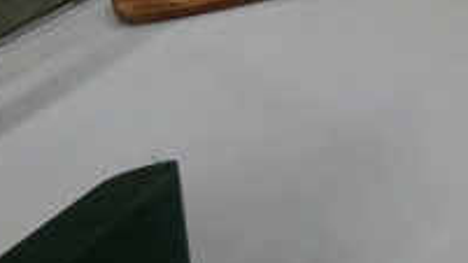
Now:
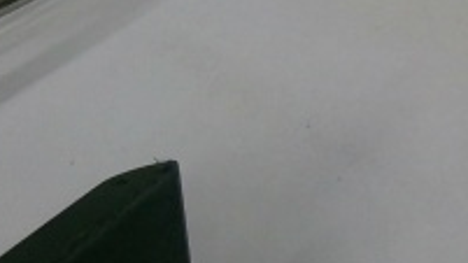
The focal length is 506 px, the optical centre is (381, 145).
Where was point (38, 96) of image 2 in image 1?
[69, 104]
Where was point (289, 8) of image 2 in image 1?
[310, 19]
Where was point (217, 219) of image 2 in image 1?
[238, 226]
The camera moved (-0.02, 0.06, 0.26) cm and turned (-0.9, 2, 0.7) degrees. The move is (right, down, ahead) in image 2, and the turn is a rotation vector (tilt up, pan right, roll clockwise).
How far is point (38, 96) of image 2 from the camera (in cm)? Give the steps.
Match in image 1: (69, 104)
Lens distortion: small
Corrected for the turn = (69, 104) rotated by (0.9, -2, -0.7) degrees = (43, 99)
Parallax in x = 43 − 38 = 5 px, too small to triangulate
Depth ≈ 14.3 cm
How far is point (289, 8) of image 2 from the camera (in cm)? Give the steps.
Match in image 1: (310, 19)
Lens distortion: small
Corrected for the turn = (310, 19) rotated by (0.9, -2, -0.7) degrees = (290, 11)
Parallax in y = 11 − 8 = 3 px, too small to triangulate
Depth ≈ 18.0 cm
